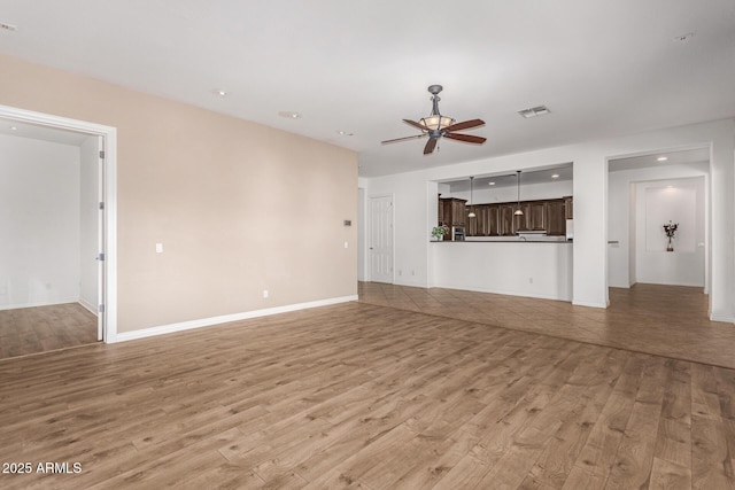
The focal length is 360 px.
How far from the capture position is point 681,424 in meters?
2.28

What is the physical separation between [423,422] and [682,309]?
6109 millimetres

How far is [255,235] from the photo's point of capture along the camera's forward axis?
5391mm

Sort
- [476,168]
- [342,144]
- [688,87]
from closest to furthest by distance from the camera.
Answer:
[688,87] → [342,144] → [476,168]

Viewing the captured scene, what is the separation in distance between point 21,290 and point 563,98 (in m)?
8.91

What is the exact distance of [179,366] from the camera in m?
3.31

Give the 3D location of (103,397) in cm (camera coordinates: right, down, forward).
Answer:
(-197, 114, 266)

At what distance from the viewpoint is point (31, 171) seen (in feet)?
20.3

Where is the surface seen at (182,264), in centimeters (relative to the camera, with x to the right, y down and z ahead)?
(-240, 25, 461)

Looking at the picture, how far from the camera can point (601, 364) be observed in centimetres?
336

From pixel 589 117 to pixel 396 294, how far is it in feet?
15.1

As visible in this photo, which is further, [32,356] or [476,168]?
[476,168]

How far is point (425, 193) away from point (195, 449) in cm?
736

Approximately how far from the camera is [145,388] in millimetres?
2826

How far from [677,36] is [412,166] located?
18.2ft

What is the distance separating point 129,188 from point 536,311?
238 inches

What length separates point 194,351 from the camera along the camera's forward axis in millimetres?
3742

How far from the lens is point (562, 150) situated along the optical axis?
258 inches

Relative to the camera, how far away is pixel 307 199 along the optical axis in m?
6.13

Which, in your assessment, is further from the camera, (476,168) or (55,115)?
(476,168)

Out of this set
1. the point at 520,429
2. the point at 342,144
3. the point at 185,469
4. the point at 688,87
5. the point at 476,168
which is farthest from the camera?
the point at 476,168

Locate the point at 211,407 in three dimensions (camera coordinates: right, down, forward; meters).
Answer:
(-1.09, 1.14, 2.49)

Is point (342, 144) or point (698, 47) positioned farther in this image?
point (342, 144)
